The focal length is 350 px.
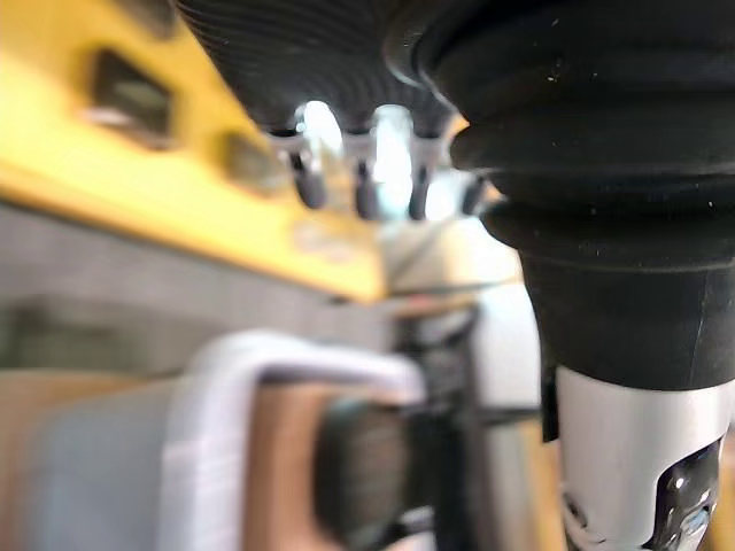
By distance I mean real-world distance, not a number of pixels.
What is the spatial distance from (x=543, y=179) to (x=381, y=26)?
4.0 cm

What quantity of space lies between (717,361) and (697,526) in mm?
47

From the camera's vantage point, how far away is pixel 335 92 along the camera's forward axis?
89 millimetres

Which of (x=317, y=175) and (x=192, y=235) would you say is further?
(x=192, y=235)

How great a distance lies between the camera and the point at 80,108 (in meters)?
0.429

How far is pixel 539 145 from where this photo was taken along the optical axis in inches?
2.03

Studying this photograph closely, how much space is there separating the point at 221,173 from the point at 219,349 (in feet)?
1.513

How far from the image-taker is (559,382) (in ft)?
0.256

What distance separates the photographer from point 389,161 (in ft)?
0.441

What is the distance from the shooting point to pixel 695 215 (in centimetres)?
4.9

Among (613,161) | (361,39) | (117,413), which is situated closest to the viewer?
(613,161)

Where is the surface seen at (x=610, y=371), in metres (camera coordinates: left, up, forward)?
(-0.045, -0.017, 0.068)

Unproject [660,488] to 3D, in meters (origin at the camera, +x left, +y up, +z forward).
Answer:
(-0.059, -0.042, 0.072)

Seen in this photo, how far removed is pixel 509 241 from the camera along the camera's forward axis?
0.228ft

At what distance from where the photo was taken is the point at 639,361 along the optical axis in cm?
6.4

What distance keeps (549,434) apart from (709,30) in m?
0.083

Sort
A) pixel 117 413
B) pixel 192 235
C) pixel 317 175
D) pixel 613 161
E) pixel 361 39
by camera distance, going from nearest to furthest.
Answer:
pixel 613 161 → pixel 361 39 → pixel 317 175 → pixel 117 413 → pixel 192 235

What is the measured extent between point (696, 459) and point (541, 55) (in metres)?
0.080

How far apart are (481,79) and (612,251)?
3.4 cm

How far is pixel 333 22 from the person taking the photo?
64 mm

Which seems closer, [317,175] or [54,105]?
[317,175]

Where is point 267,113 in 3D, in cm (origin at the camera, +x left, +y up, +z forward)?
(3.2, 5.0, 10.0)
